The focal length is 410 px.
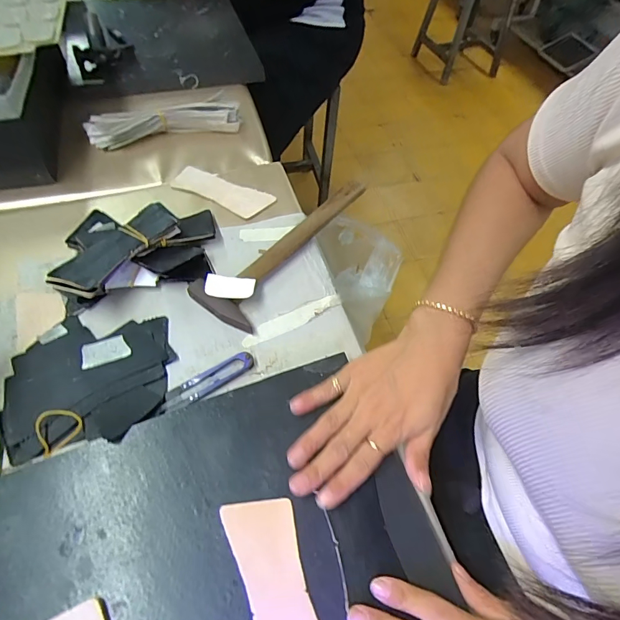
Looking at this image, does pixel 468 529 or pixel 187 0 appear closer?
pixel 468 529

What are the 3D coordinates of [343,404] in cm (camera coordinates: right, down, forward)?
(2.8, 8.0, 34.7)

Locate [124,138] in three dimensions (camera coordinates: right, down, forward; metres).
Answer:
(-0.257, -0.238, 0.573)

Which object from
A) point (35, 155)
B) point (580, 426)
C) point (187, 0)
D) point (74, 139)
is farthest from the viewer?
point (187, 0)

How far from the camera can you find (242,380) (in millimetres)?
394

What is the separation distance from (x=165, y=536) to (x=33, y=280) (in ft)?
0.996

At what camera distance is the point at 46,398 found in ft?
1.203

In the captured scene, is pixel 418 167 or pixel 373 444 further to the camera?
pixel 418 167

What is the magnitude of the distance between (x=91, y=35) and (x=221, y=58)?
0.206 meters

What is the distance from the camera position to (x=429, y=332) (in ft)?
1.113

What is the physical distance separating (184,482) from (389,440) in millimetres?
164

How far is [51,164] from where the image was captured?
20.59 inches

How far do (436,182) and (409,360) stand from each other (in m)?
1.539

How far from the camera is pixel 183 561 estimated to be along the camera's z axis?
295mm

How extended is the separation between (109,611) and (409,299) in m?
1.110

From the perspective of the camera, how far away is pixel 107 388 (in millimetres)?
377

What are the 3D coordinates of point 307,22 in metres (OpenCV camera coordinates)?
(-0.007, -0.674, 0.970)

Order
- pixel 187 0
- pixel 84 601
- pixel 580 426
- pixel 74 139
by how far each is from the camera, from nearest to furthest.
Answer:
pixel 580 426 < pixel 84 601 < pixel 74 139 < pixel 187 0

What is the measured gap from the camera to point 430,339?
0.336m

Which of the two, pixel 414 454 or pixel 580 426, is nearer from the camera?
pixel 580 426

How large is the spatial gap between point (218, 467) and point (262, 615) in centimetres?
10.4

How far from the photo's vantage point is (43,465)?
1.062ft

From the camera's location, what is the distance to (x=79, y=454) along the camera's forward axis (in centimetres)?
33.0
